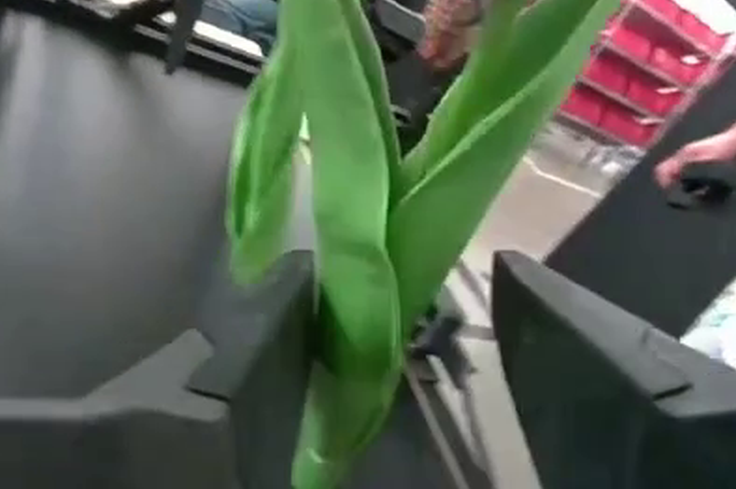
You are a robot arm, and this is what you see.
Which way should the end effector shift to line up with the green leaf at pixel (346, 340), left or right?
Left
